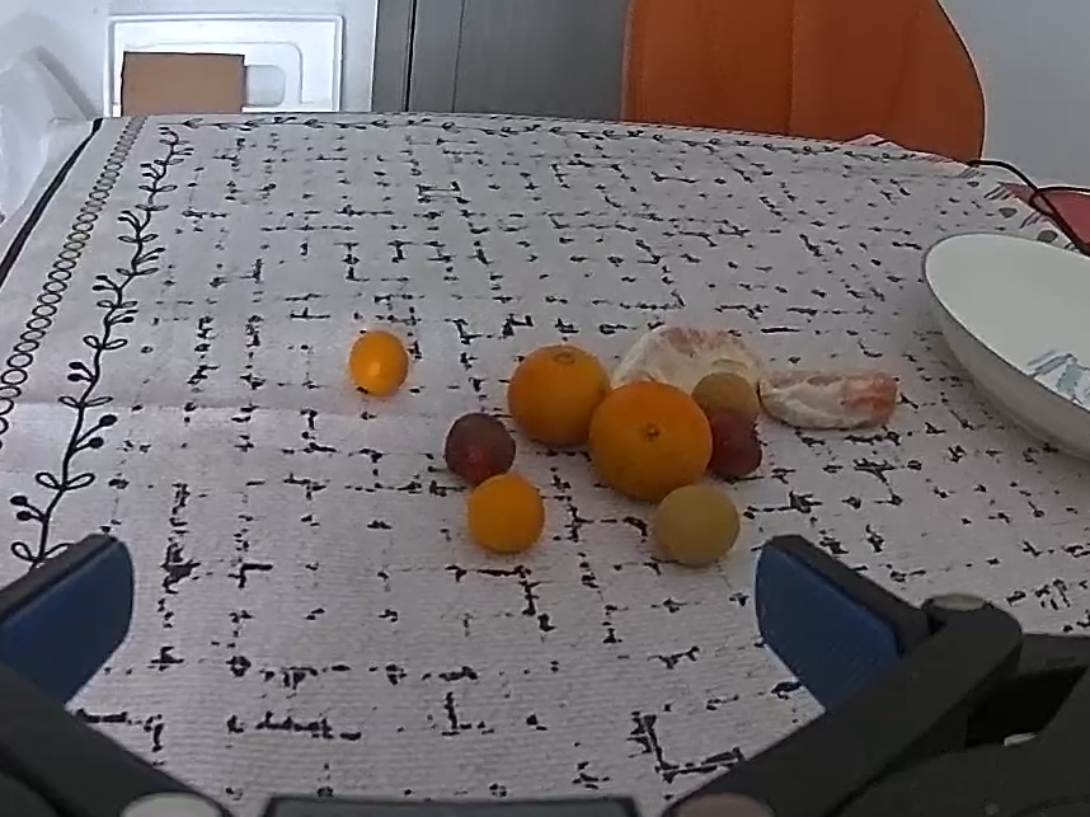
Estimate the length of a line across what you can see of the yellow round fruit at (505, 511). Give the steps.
Physical size ~ 2.6 cm
Edge pixels: (505, 473), (505, 553)
Size in the image = 553 - 473 = 80 px
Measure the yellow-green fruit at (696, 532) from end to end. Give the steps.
Physical size ~ 2.7 cm
Edge pixels: (696, 484), (696, 566)
Size in the image = 566 - 484 = 82 px
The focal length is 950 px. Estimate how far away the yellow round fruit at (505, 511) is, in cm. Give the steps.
Depth = focal length * physical size / size in the image = 950 * 2.6 / 80 = 30.9 cm
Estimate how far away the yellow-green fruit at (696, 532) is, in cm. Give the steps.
Depth = focal length * physical size / size in the image = 950 * 2.7 / 82 = 31.3 cm
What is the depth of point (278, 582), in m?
0.28
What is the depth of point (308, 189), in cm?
53.3
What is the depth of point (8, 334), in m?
0.38
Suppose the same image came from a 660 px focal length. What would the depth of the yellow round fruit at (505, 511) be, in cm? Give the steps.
Depth = focal length * physical size / size in the image = 660 * 2.6 / 80 = 21.4 cm
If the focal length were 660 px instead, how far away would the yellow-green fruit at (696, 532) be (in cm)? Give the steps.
Depth = focal length * physical size / size in the image = 660 * 2.7 / 82 = 21.7 cm
